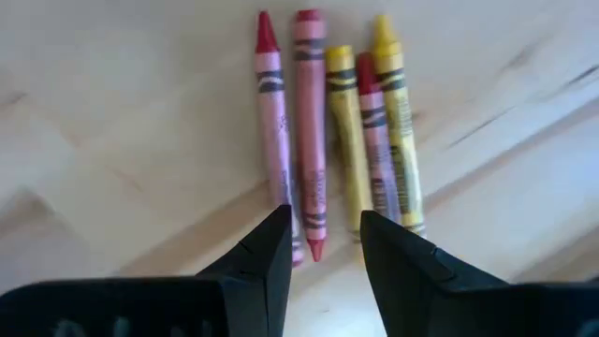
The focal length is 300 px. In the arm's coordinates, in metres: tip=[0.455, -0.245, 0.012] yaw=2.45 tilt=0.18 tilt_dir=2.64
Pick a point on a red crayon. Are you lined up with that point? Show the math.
Red crayon: pixel (308, 131)
Spot straight below the gripper: (329, 209)
Gap right in the picture ≈ -0.009 m
Gap up in the picture ≈ 0.031 m
Picture right, in the arm's axes = (cos(yaw), sin(yaw)) = (cos(2.45), sin(2.45)) = (-0.770, 0.638)
Picture up, in the arm's axes = (-sin(yaw), cos(yaw)) = (-0.638, -0.770)
Move = gap right × picture right + gap up × picture up = -0.009 × (-0.770, 0.638) + 0.031 × (-0.638, -0.770) = (-0.013, -0.030) m
Goal = tip + move = (0.455, -0.245) + (-0.013, -0.030) = (0.442, -0.275) m
Length of the move = √((-0.013)² + (-0.030)²) = 0.033 m
Lined up (within 0.02 m)? 0.033 ≥ 0.02, so no
